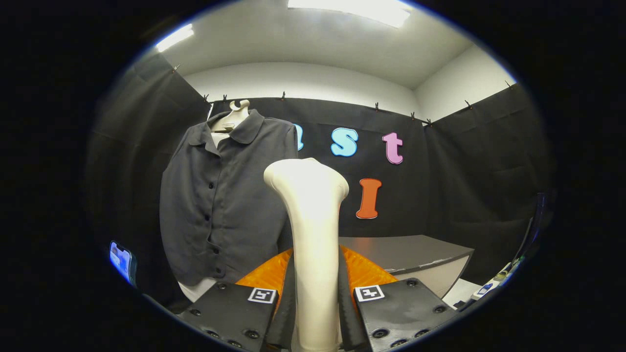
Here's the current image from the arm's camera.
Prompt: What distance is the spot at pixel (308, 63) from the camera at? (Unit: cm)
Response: 194.1

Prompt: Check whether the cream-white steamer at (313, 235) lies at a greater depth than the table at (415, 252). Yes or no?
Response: no

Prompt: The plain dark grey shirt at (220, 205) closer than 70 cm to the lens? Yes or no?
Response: yes

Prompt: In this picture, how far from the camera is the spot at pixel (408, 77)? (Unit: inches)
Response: 71.0

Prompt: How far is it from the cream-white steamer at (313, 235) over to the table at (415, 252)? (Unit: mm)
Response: 462

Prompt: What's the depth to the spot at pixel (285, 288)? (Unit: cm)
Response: 7.4

